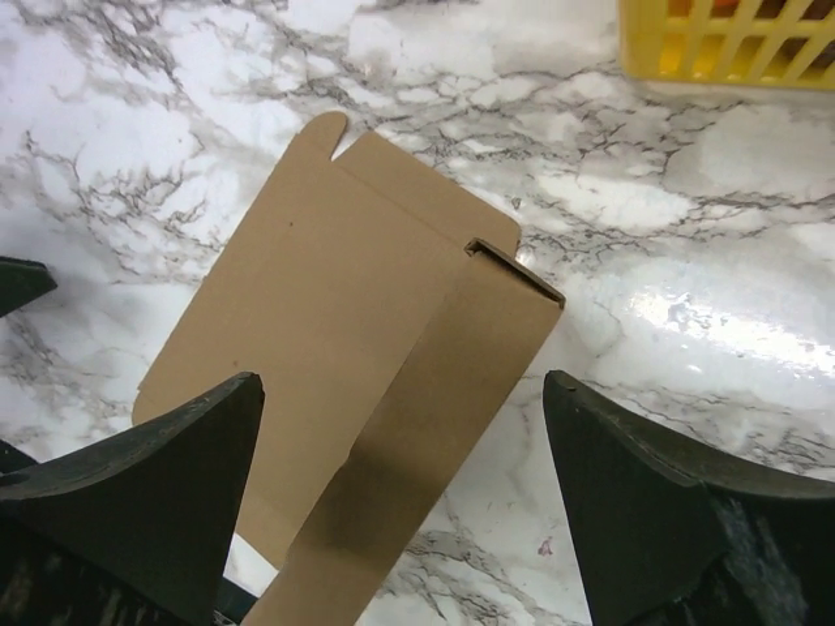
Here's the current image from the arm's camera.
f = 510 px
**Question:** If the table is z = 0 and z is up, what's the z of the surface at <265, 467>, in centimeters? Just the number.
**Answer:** 0.0

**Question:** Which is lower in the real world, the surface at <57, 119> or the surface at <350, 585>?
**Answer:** surface at <57, 119>

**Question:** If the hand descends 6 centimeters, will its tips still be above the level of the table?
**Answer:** Yep

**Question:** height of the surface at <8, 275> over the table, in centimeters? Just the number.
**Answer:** 7.7

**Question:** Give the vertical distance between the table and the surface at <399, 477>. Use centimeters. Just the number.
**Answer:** 13.6

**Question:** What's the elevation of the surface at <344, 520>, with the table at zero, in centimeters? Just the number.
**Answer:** 13.8

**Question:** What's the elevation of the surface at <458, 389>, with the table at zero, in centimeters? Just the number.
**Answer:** 13.5

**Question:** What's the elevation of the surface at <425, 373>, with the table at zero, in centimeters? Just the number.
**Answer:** 13.8

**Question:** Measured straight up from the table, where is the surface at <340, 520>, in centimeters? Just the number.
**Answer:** 13.8

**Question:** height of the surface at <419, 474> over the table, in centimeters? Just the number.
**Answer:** 13.5

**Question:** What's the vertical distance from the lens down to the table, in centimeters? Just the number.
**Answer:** 27.8

